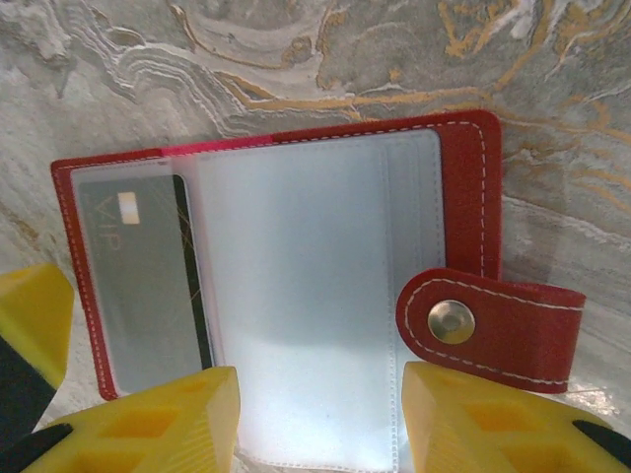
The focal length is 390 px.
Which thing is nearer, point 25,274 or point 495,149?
point 495,149

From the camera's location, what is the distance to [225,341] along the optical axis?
0.430ft

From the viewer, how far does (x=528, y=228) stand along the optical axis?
8.9 cm

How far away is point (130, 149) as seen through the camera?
5.42 inches

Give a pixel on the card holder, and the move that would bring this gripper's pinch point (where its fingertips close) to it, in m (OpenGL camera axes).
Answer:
[463,168], offset (0.033, 0.052, 0.004)

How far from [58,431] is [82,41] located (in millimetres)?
132

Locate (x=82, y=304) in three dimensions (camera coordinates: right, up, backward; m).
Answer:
(-0.099, -0.029, -0.161)

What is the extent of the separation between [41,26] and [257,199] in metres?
0.113

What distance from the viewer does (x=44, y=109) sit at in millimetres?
153

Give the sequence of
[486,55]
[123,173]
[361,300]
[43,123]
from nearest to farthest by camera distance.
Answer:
[486,55], [361,300], [123,173], [43,123]

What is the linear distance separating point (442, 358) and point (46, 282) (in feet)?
0.411

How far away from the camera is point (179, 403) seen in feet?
0.236

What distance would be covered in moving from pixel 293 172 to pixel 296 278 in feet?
0.099

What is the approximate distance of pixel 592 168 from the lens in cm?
8.1

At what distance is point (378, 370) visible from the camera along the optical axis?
0.109 m

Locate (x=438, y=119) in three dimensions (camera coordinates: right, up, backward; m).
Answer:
(0.029, 0.028, -0.091)

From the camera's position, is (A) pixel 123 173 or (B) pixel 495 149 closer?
(B) pixel 495 149

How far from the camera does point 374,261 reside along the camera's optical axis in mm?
102
